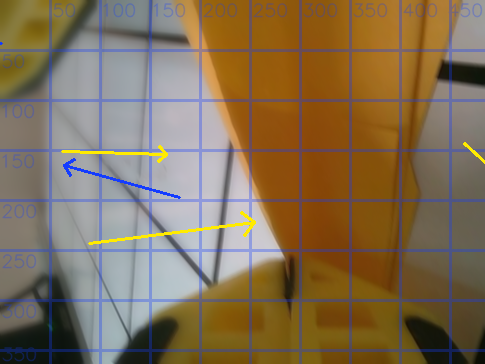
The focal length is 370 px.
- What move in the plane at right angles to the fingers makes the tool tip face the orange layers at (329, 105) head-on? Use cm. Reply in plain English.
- You'd go 0.9 cm right and 4.2 cm up.
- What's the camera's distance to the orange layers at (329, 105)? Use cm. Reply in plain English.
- About 8.8 cm from the camera.
